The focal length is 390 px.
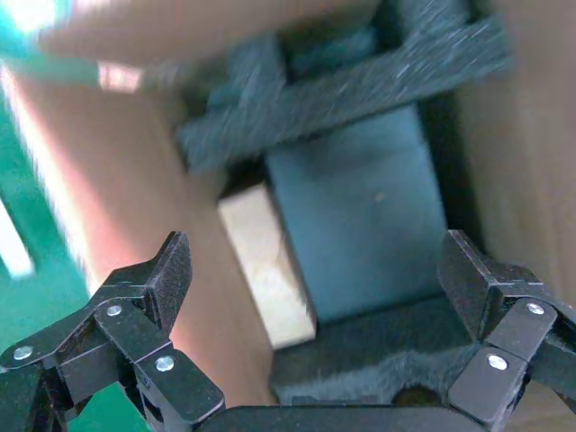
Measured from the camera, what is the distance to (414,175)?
0.384 meters

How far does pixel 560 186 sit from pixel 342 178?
0.600 ft

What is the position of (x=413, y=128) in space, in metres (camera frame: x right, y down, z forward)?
(0.117, -0.082, 0.369)

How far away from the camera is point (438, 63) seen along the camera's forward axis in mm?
257

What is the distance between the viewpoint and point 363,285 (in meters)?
0.425

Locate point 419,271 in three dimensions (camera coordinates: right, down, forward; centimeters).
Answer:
(14.0, 5.9, 41.6)

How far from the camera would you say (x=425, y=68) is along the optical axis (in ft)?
0.847

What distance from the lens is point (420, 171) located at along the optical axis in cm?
38.3

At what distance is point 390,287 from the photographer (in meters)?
0.424

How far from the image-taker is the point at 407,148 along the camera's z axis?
376 mm

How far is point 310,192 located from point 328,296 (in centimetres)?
12.0

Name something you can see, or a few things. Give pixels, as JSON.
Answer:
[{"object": "small cardboard box", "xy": [265, 266]}]

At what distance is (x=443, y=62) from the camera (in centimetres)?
25.6
